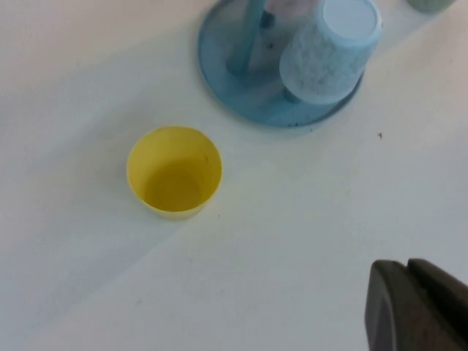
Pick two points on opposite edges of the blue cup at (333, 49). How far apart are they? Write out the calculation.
Physical span ≈ 6.7 cm
Edge pixels: (302, 26), (363, 71)
Apparent span = √((363 - 302)² + (71 - 26)²) = 76 px
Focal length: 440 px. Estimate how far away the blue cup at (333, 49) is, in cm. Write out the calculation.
Depth = focal length · physical span / apparent span = 440 · 6.7 / 76 = 38.8 cm
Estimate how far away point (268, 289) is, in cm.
42.7
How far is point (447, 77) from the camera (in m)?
0.516
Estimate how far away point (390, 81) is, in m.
0.508
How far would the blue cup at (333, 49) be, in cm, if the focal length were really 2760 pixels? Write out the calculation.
Depth = focal length · physical span / apparent span = 2760 · 6.7 / 76 = 243.3 cm
